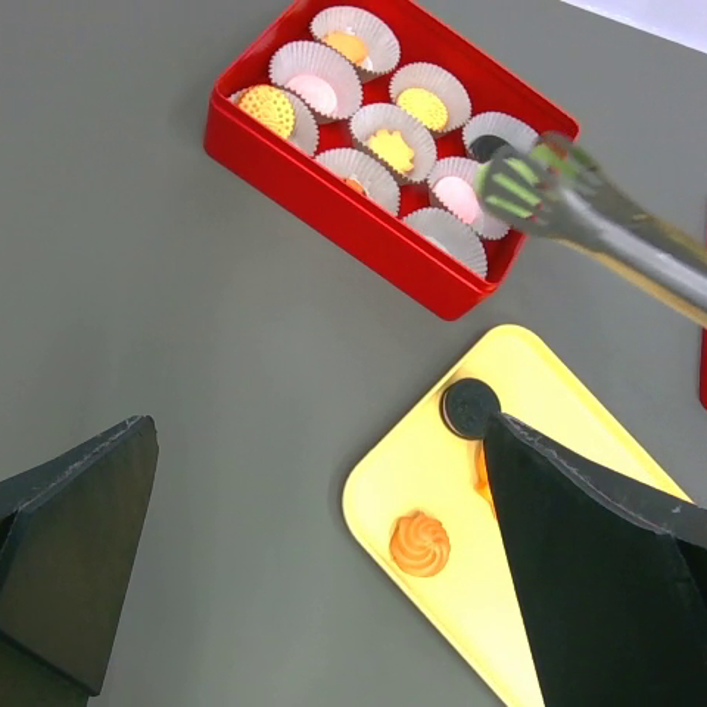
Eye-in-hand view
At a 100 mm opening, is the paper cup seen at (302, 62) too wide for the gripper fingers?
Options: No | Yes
No
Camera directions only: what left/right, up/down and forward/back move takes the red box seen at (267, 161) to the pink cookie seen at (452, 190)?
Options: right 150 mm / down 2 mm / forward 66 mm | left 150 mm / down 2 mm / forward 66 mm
right 150 mm / down 2 mm / forward 66 mm
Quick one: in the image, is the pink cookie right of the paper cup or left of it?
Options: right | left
right
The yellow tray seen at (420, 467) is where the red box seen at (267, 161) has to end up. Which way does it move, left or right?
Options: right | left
right
